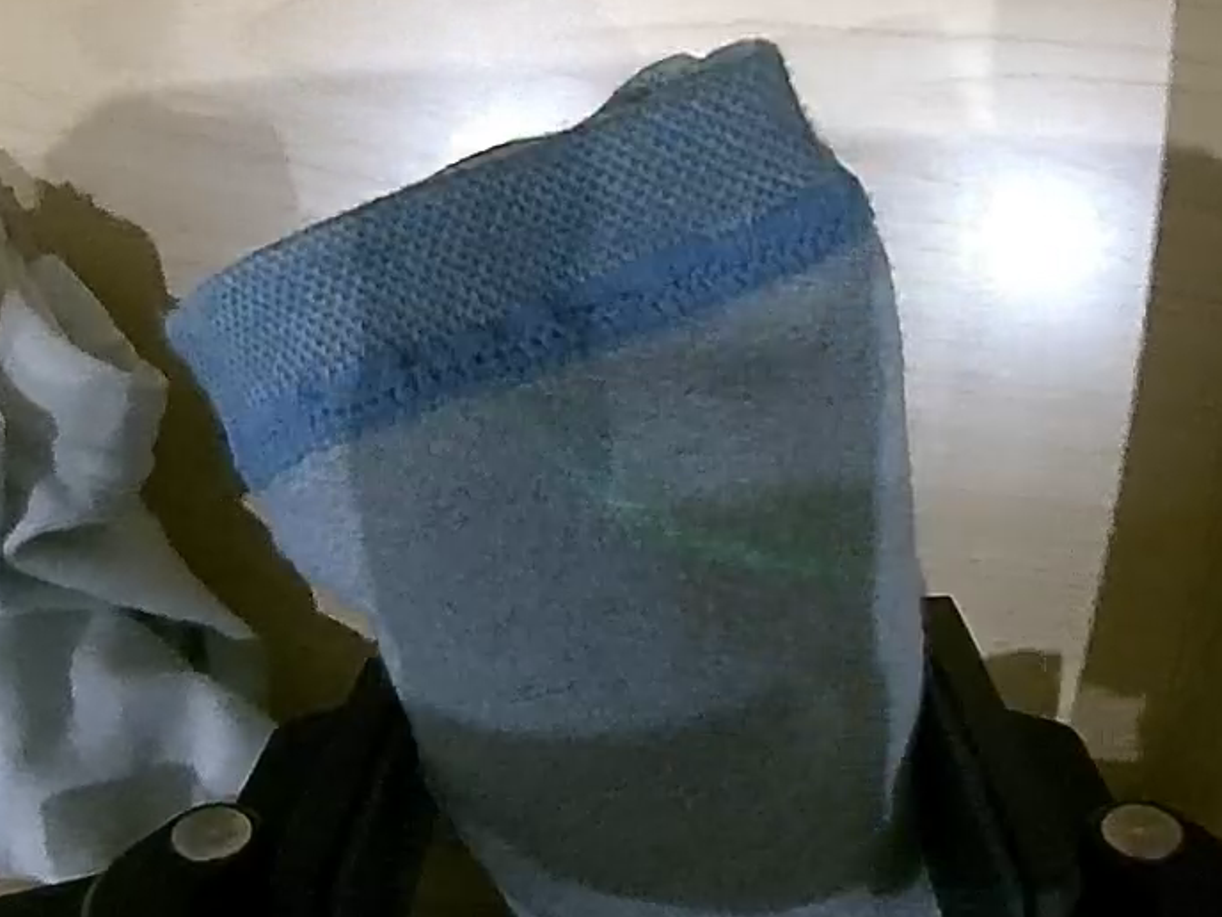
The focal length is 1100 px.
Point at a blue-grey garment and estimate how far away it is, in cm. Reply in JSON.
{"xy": [572, 407], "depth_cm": 8.2}
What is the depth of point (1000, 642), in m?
0.137
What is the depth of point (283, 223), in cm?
13.8
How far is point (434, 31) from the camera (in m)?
0.135
